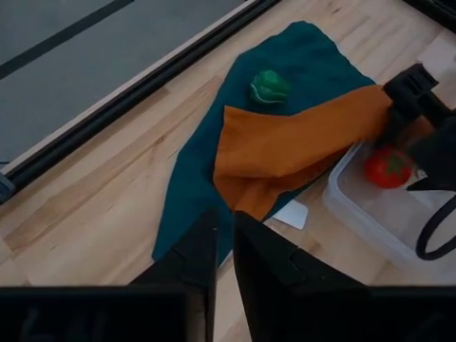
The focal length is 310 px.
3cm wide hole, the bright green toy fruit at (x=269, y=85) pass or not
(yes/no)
No.
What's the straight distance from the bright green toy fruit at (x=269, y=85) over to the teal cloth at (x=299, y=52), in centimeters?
Around 12.8cm.
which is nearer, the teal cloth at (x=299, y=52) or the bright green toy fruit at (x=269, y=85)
The bright green toy fruit.
